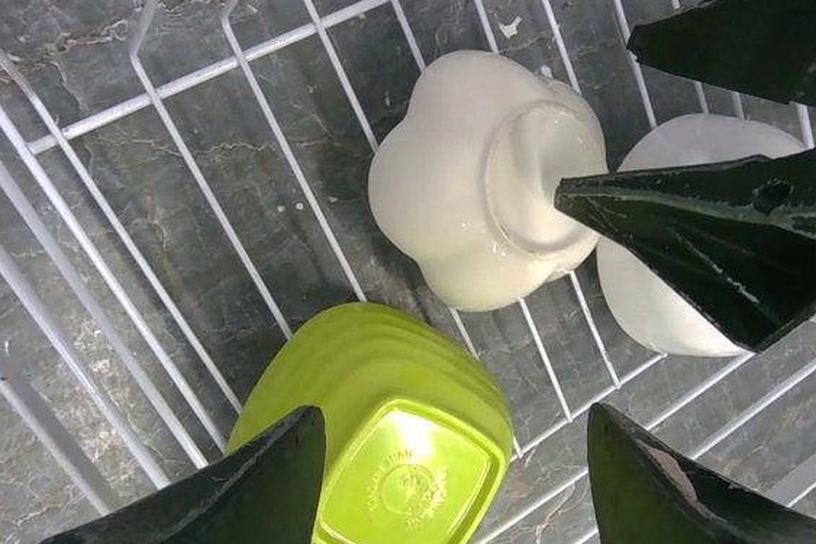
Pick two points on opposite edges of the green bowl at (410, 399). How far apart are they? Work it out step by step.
True size ≈ 9.2 cm
Edge pixels: (264, 373), (481, 518)
Size in pixels = √((481 - 264)² + (518 - 373)²) = 261 px
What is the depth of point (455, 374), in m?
0.22
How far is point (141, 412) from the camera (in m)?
0.24
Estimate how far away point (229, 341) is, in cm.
24.8
